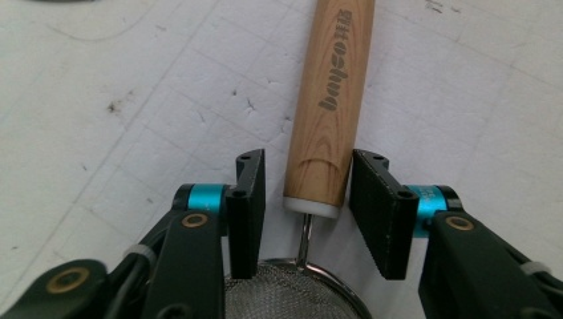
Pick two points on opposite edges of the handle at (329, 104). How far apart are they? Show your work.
True size ≈ 2.4 cm
Opposite edges: (297, 99), (359, 110)
Size in the image = √((359 − 297)² + (110 − 99)²) = 63 px
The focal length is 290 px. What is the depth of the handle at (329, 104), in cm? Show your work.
Depth = focal length × true size ÷ size in the image = 290 × 2.4 ÷ 63 = 11.0 cm
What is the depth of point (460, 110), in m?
0.117
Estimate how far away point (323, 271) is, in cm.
10.1
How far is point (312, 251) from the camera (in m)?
0.109
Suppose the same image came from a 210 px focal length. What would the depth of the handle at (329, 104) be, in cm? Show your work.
Depth = focal length × true size ÷ size in the image = 210 × 2.4 ÷ 63 = 8.0 cm
